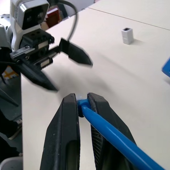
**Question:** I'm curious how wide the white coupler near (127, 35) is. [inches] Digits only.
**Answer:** 1.0

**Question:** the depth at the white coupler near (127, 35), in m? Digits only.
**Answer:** 0.322

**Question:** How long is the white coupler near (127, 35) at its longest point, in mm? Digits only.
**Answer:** 39

